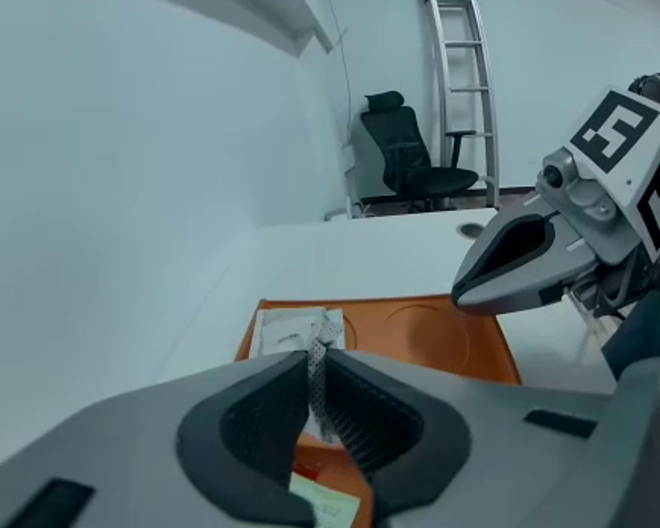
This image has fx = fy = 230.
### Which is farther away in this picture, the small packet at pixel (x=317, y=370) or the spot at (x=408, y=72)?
the spot at (x=408, y=72)

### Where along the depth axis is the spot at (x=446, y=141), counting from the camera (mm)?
approx. 1628 mm

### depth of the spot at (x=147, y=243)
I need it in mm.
approx. 281 mm

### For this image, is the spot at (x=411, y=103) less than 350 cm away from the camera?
yes

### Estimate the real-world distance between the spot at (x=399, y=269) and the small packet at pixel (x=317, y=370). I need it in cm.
approx. 30.7 cm

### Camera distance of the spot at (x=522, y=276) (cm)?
approx. 13.3 cm

